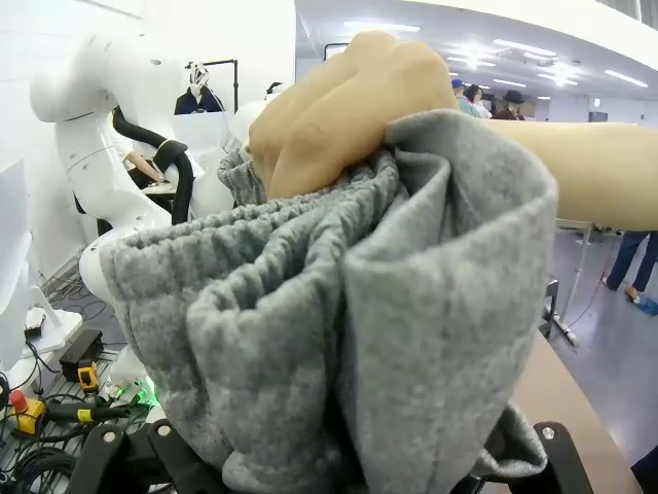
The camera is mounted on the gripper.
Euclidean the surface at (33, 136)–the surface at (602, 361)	445 cm
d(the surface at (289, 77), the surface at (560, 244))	361 cm
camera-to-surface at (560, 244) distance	375 cm
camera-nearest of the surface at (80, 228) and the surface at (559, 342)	the surface at (559, 342)
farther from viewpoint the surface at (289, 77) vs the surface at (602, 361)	the surface at (289, 77)
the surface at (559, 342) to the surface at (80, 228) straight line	417 cm
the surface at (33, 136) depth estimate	220 cm
